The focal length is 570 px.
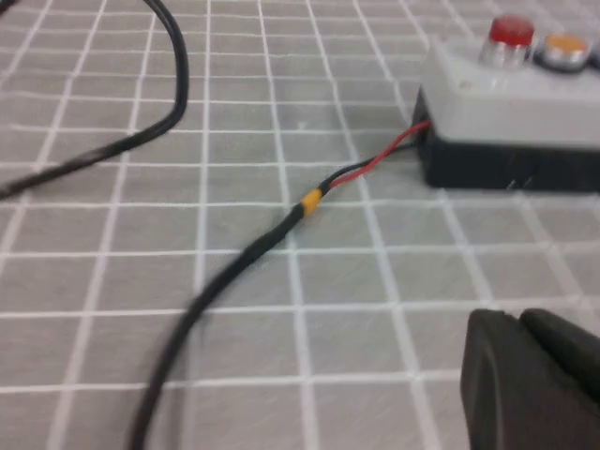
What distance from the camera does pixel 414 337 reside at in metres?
0.270

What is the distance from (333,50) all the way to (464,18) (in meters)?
0.152

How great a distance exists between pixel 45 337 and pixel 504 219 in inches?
10.04

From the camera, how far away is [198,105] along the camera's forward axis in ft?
1.341

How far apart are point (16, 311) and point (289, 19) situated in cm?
37.4

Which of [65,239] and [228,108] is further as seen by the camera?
[228,108]

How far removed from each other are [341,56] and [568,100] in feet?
0.697

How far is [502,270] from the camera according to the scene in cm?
30.8

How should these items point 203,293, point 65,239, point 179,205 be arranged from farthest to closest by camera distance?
point 179,205
point 65,239
point 203,293

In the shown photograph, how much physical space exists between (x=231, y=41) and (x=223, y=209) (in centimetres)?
22.0

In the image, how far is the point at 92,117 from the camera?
1.280ft

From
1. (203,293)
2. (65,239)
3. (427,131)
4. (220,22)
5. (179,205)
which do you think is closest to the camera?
(203,293)

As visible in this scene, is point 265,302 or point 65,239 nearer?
point 265,302

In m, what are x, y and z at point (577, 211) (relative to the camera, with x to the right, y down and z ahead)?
(0.172, -0.013, 0.348)

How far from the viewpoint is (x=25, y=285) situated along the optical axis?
10.85 inches

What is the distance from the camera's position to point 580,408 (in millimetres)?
82

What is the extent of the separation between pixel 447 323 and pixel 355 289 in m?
0.047

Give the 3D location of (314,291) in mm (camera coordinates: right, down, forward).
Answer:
(10, 30, 286)

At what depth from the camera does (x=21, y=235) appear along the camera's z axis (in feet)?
0.987

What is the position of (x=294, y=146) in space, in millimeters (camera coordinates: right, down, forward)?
(1, -57, 378)

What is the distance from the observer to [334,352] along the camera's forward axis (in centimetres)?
26.0

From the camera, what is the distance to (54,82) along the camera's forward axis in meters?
0.423

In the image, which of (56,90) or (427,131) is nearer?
(427,131)
